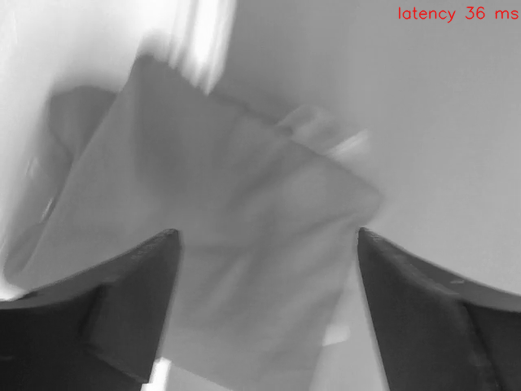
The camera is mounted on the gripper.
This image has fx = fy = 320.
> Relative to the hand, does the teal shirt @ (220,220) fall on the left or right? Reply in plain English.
From the hand's current position, the teal shirt @ (220,220) is to the left.
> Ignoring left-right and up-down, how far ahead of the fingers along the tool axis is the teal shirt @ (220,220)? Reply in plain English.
The gripper's remaining advance to be level with the teal shirt @ (220,220) is 51 mm.
